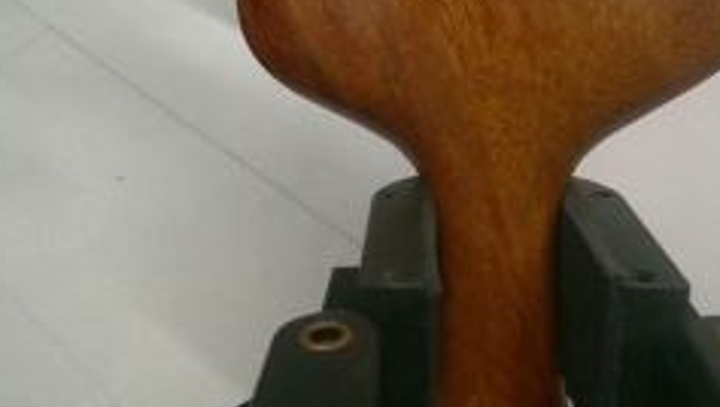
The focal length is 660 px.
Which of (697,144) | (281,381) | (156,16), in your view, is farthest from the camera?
(156,16)

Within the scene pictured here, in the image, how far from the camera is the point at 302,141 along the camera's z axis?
272mm

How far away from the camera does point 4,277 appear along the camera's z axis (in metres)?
0.26

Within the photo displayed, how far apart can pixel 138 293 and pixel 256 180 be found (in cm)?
6.0

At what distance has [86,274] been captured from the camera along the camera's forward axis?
0.26m

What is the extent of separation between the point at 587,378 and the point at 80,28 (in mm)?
322

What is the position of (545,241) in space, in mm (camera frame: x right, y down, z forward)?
(24, 5, 83)

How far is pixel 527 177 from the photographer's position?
0.267 feet

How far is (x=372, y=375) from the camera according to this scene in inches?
2.54

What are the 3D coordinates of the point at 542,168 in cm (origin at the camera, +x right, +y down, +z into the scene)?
(2.3, -0.4, 8.2)

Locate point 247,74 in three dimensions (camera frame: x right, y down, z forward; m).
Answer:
(-0.049, -0.057, 0.298)

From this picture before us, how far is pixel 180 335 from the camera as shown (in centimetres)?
23.6

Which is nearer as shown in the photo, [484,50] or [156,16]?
[484,50]

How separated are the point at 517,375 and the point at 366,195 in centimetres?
17.4

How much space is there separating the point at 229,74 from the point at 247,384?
0.14m

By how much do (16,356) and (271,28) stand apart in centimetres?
20.7

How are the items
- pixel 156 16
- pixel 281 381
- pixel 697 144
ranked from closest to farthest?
pixel 281 381
pixel 697 144
pixel 156 16

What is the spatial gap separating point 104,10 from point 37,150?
85mm

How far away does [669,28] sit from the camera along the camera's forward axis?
0.08m

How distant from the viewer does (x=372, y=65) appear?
81 millimetres

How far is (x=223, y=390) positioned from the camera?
22.3 centimetres

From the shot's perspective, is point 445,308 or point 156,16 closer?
point 445,308

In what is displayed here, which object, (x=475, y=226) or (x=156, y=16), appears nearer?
(x=475, y=226)
